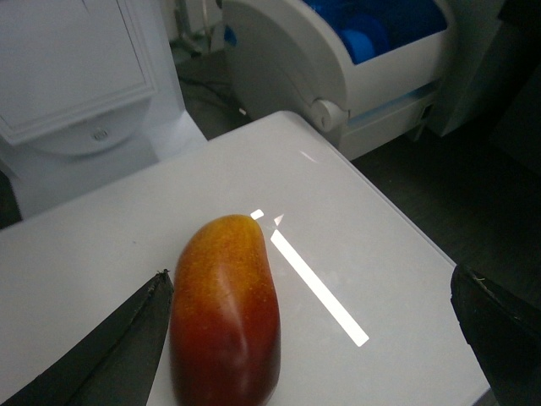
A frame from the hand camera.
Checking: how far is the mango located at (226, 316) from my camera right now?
6.6in
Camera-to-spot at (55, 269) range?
9.5in
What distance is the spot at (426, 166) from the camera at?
16.7in
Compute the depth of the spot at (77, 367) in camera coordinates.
2.6in
